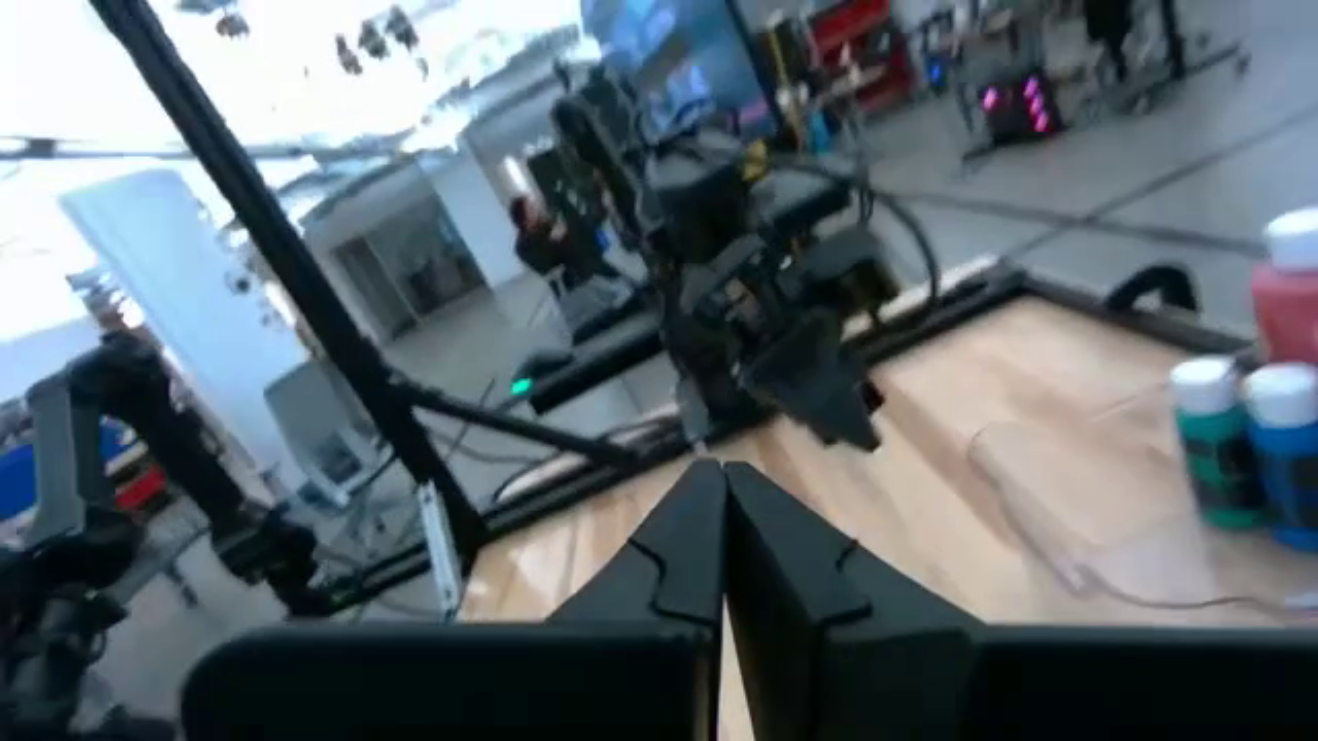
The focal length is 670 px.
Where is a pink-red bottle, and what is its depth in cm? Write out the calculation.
Position in the image: (1284, 285)
Edge pixels: (1285, 215), (1285, 361)
Apparent size = 361 - 215 = 146 px
Physical size ~ 7.5 cm
Depth = focal length * physical size / apparent size = 670 * 7.5 / 146 = 34.4 cm
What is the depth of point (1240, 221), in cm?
248.2
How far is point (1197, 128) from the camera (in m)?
3.438
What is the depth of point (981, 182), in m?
4.317
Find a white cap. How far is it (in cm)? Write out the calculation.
Position in the image: (1279, 383)
Edge pixels: (1280, 365), (1280, 427)
Apparent size = 427 - 365 = 62 px
Physical size ~ 3.1 cm
Depth = focal length * physical size / apparent size = 670 * 3.1 / 62 = 33.5 cm
